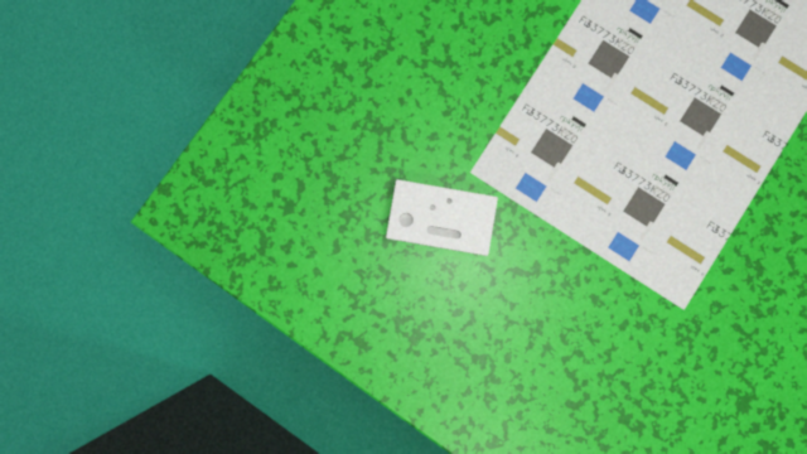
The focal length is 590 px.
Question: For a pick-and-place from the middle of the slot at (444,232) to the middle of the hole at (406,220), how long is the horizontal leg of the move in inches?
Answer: ~1.3 in

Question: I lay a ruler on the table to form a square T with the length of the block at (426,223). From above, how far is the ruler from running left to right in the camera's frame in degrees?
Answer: ~81°

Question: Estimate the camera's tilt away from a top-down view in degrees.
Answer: ~4°

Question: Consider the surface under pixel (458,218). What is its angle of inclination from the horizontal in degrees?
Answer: ~0°

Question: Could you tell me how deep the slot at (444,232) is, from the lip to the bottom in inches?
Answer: ~0.5 in

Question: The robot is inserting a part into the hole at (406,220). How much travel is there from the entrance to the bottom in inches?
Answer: ~0.5 in

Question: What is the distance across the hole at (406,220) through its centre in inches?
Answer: ~0.5 in

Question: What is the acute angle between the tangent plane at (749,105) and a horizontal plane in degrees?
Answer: ~0°

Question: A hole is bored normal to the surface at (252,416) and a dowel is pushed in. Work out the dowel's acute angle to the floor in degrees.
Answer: ~0°

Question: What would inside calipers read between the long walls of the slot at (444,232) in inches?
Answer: ~0.3 in

